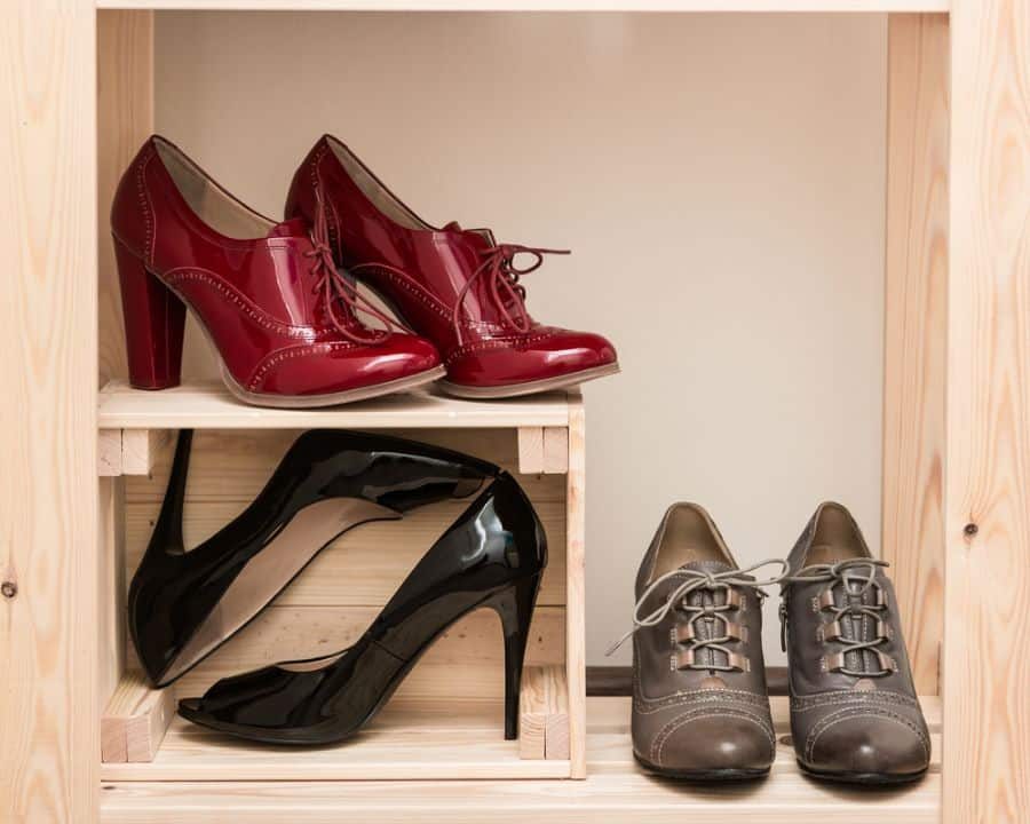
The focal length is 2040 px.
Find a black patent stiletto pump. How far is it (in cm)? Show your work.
Position in the image: (276, 536)
Edge pixels: (132, 625), (434, 446)
Size in pixels = √((434 - 132)² + (625 - 446)²) = 351 px
True size ≈ 22.8 cm
Depth = focal length · true size / size in pixels = 2040 · 22.8 / 351 = 132.5 cm
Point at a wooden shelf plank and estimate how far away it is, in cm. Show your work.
Position in the image: (348, 416)
Edge pixels: (101, 409), (568, 416)
Size in pixels = √((568 - 101)² + (416 - 409)²) = 467 px
True size ≈ 28.4 cm
Depth = focal length · true size / size in pixels = 2040 · 28.4 / 467 = 124.1 cm
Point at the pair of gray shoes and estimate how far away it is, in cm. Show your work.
Position in the image: (730, 664)
Edge pixels: (636, 607), (925, 721)
Size in pixels = √((925 - 636)² + (721 - 607)²) = 311 px
True size ≈ 19.3 cm
Depth = focal length · true size / size in pixels = 2040 · 19.3 / 311 = 126.6 cm
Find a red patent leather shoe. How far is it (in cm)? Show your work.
Position in the image: (444, 284)
Edge pixels: (298, 169), (579, 382)
Size in pixels = √((579 - 298)² + (382 - 169)²) = 353 px
True size ≈ 22.8 cm
Depth = focal length · true size / size in pixels = 2040 · 22.8 / 353 = 131.8 cm
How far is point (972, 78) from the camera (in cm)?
119.6
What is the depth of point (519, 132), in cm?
149.1
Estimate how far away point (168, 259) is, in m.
1.29
